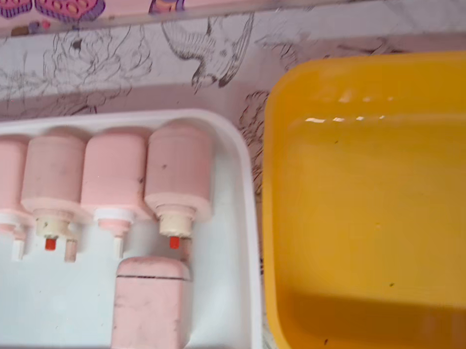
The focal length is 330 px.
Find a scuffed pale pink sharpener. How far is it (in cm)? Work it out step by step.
Pixel: (151, 292)
Edge pixels: (113, 312), (187, 317)
Size in pixels = √((187 − 113)² + (317 − 312)²) = 74 px
Physical size ≈ 5.8 cm
Distance = focal length × physical size / size in pixels = 330 × 5.8 / 74 = 25.9 cm
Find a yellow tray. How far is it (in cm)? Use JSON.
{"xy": [464, 191], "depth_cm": 31.0}
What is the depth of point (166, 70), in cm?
39.8
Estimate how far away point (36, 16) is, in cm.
45.1
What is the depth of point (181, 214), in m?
0.28
